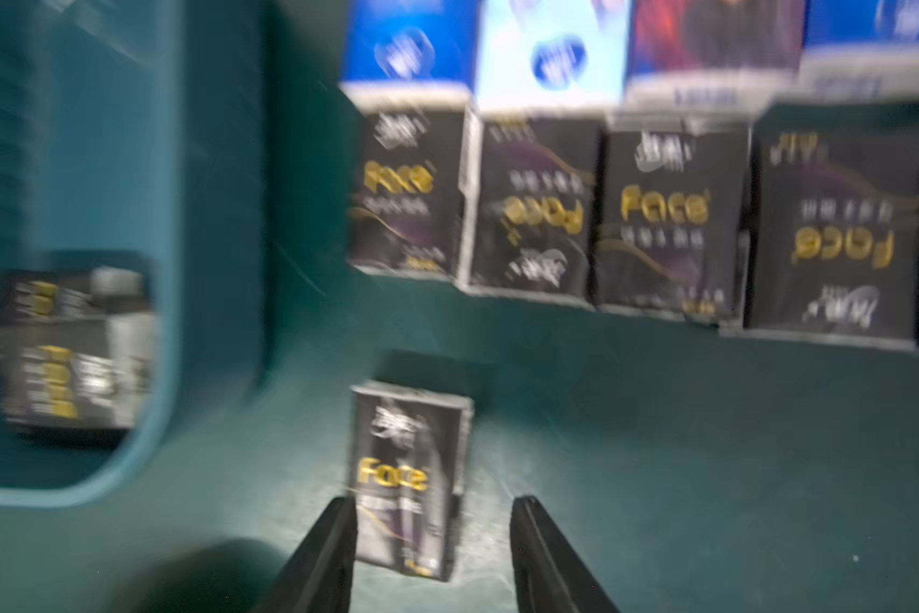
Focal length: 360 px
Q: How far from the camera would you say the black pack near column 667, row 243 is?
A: around 125 millimetres
